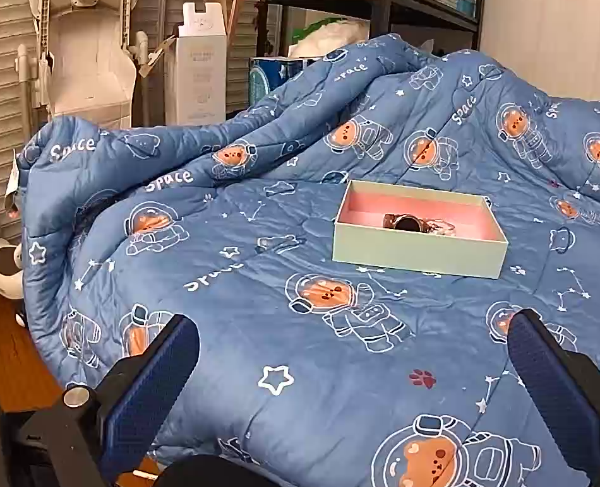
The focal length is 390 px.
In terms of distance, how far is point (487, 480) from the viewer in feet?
0.633

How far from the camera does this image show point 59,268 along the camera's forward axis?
0.435m

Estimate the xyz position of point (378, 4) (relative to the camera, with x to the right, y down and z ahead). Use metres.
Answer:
(0.188, -0.617, 0.846)

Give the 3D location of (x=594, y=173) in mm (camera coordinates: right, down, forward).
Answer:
(552, -121, 567)

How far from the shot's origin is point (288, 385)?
10.87 inches

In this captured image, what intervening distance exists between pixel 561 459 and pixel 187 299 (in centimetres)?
33.9

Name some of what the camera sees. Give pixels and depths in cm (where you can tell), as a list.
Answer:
- white carton (199, 69): 77.6 cm
- watch (405, 223)
- white baby chair (79, 57): 122.3 cm

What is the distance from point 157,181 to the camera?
534 millimetres

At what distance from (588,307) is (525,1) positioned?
1450mm

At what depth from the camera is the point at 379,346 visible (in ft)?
1.036

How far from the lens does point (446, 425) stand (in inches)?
9.33

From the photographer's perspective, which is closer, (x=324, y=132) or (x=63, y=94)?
(x=324, y=132)

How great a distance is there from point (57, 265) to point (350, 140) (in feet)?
1.638

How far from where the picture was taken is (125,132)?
20.48 inches

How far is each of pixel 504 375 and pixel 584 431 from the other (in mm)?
259

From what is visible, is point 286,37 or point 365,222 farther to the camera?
point 286,37

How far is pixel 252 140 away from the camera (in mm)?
620

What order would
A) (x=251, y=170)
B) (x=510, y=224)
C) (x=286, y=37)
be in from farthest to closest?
(x=286, y=37), (x=251, y=170), (x=510, y=224)
